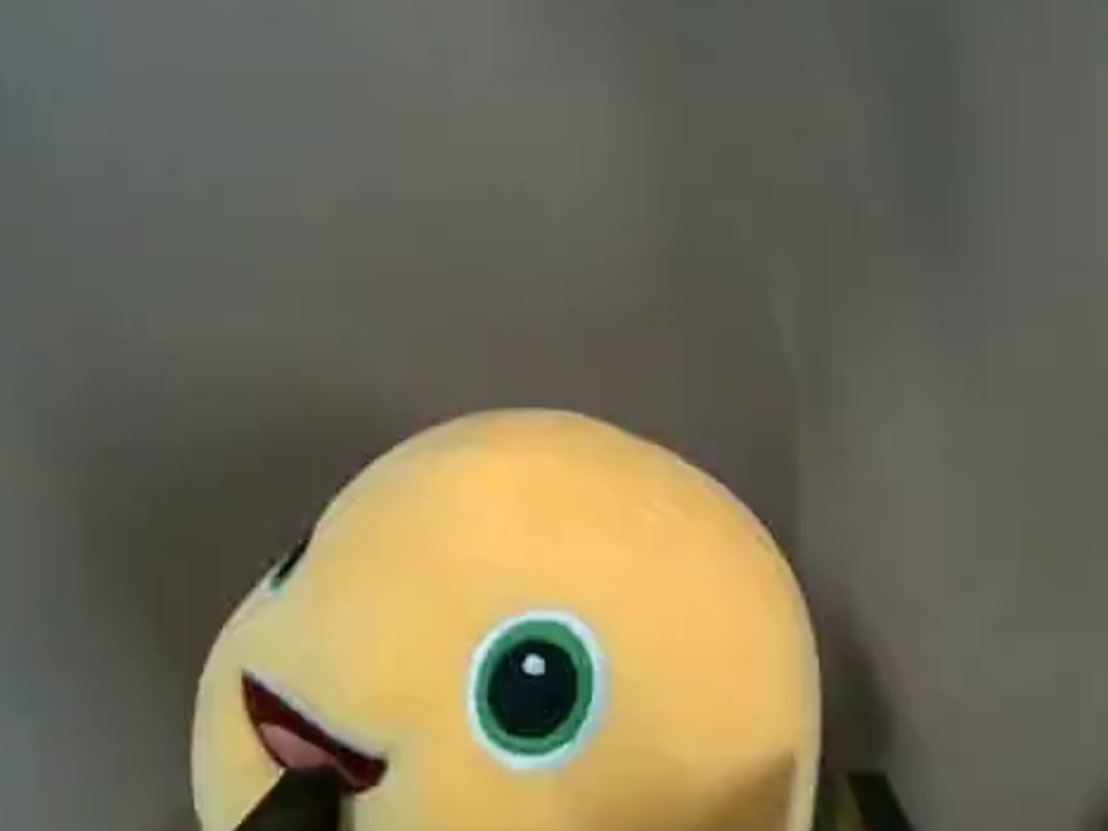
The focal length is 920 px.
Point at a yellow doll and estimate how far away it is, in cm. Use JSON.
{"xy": [536, 635], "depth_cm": 13.2}
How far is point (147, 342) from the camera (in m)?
0.203
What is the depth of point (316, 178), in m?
0.203
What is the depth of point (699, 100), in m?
0.212
